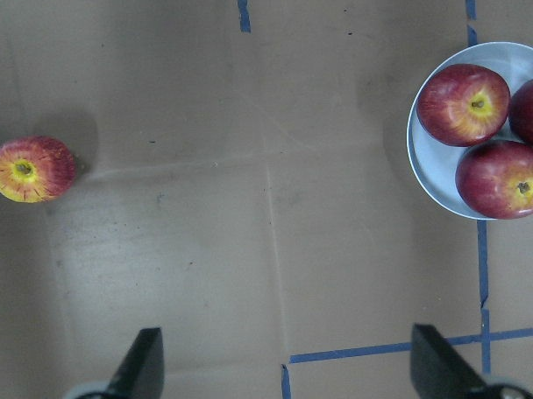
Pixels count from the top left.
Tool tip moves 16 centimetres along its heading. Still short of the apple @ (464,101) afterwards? yes
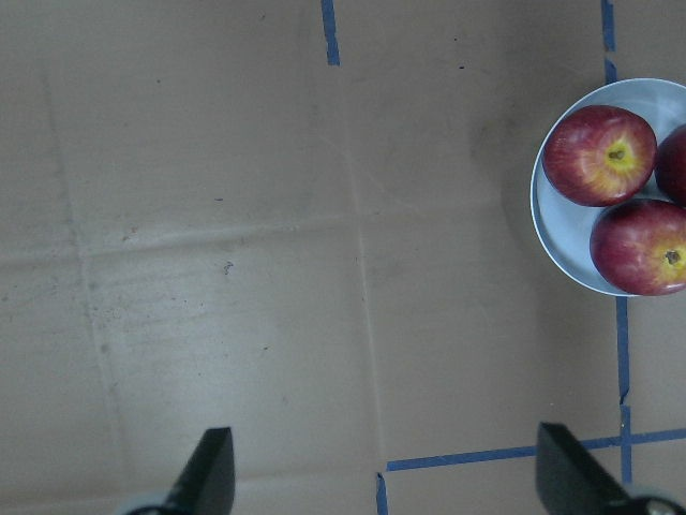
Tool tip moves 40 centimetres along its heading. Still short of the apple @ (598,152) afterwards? no
